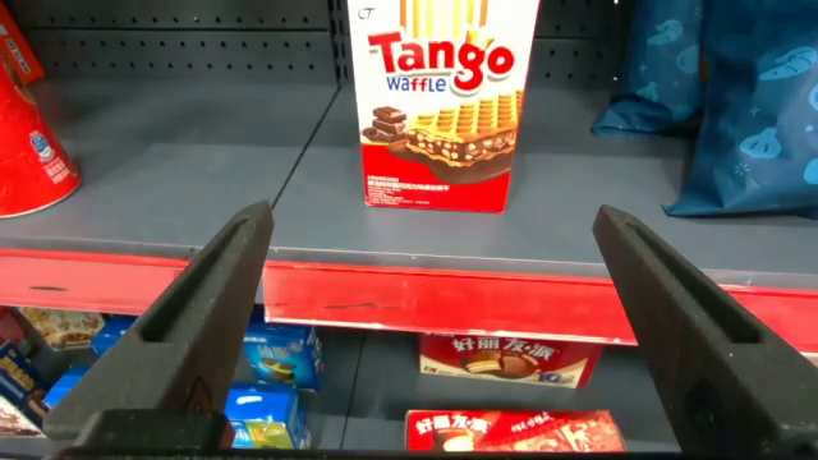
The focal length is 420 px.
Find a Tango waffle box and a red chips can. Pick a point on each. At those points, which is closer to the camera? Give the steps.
Tango waffle box: at (441, 50), depth ≈ 24.7 cm
Red chips can: at (41, 179), depth ≈ 30.2 cm
Comparison: 24.7 < 30.2
Closer: Tango waffle box
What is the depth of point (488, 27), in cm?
24.0
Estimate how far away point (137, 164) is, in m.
0.361
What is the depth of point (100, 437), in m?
0.058
